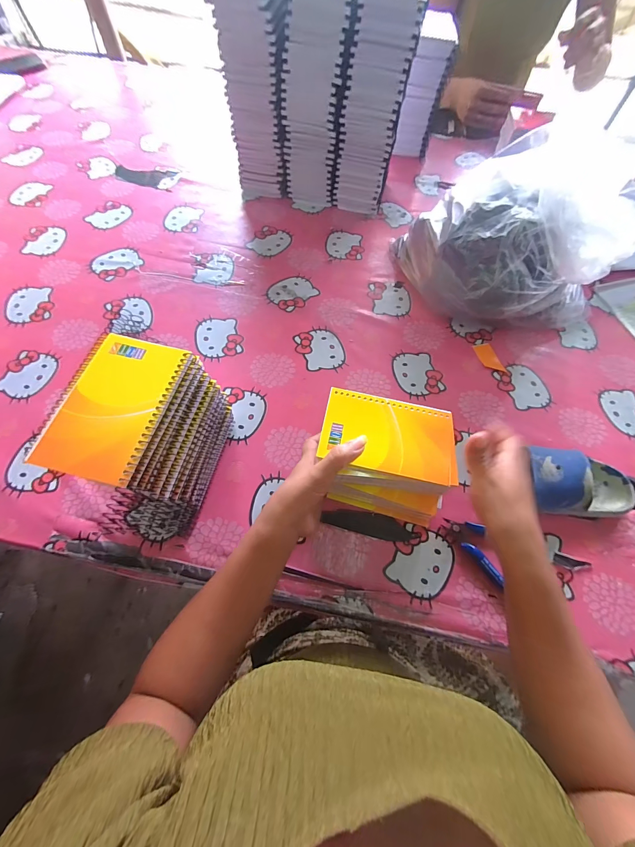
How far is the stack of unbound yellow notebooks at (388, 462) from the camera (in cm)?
35.5
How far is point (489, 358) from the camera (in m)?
0.521
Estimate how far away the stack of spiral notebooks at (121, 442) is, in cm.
34.9
